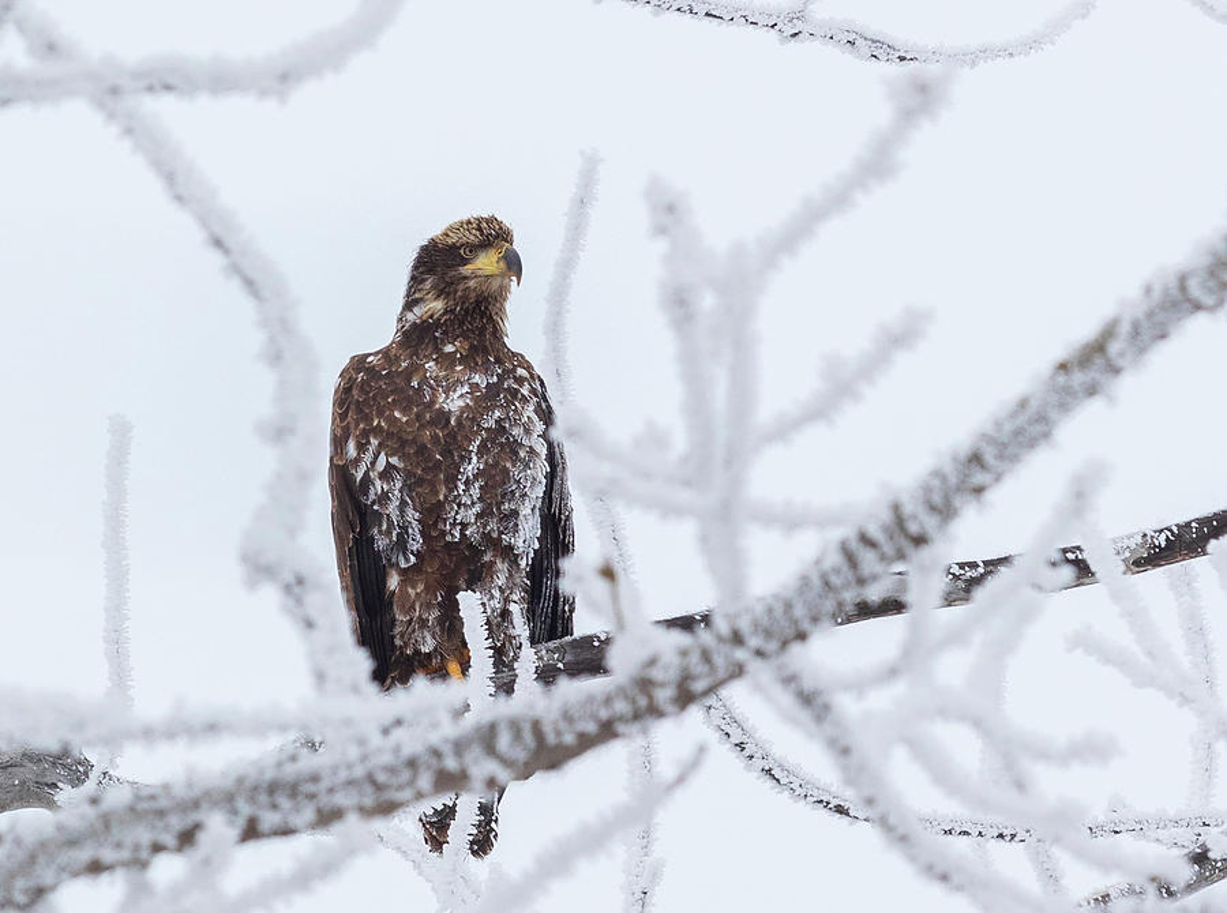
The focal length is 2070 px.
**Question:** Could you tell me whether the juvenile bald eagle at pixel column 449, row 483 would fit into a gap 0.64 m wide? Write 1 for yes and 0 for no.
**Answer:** 1

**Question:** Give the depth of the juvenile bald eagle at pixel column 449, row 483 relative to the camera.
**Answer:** Around 2.56 m.

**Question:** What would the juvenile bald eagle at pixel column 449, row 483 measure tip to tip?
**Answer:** Around 0.78 m.

